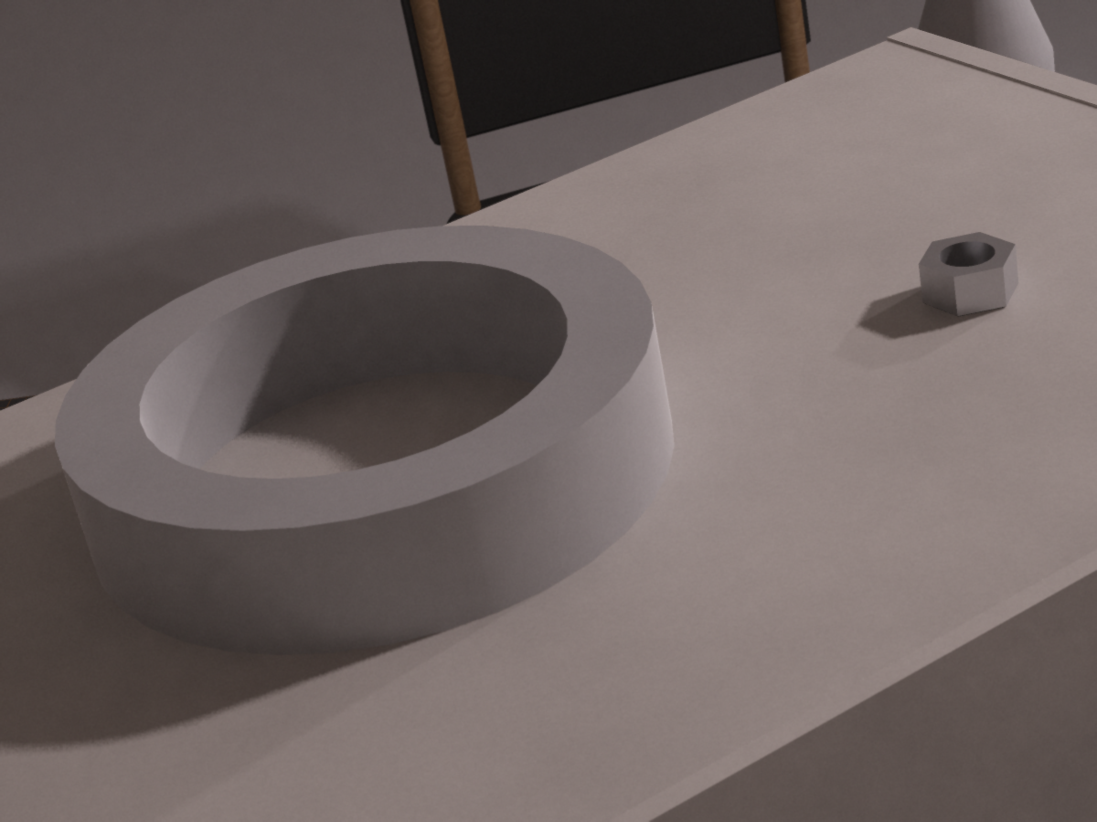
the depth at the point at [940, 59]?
Roughly 20.8 inches.

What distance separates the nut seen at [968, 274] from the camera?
I'd estimate 16.3 inches.

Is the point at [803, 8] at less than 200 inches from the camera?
Yes.

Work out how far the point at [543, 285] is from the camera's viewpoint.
The camera is 15.9 inches from the point at [543, 285].

